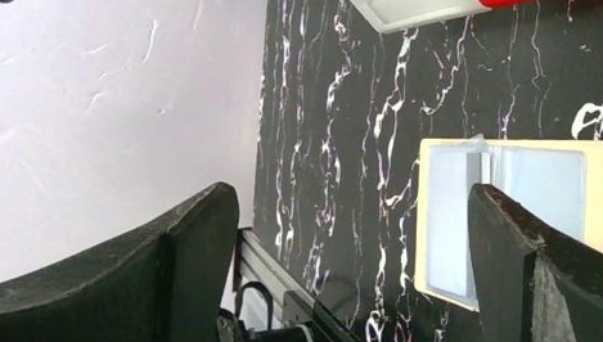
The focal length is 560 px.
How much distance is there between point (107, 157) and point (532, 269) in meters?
0.740

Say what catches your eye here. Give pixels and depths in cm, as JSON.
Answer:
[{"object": "card holder", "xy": [444, 228], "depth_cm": 34.8}]

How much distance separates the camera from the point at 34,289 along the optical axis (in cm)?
8.3

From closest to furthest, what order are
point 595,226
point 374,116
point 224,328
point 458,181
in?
point 595,226 < point 458,181 < point 374,116 < point 224,328

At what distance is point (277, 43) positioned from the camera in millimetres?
720

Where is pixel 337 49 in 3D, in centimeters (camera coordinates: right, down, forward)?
(3.6, -11.9, 53.8)

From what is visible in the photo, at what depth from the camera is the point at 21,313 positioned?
6.7 centimetres

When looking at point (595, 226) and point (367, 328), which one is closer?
point (595, 226)

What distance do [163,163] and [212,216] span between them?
2.233 feet

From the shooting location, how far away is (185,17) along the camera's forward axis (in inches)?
29.90

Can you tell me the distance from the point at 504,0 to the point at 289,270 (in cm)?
45.4

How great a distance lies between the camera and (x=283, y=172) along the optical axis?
684 mm

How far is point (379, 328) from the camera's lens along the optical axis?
45.1 centimetres

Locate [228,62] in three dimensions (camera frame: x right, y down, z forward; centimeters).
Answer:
(-9.9, -15.2, 78.8)

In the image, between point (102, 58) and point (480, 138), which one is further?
point (102, 58)

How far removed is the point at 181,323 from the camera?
0.114 m

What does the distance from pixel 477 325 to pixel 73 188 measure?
0.588m

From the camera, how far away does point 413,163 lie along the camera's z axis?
1.332 feet
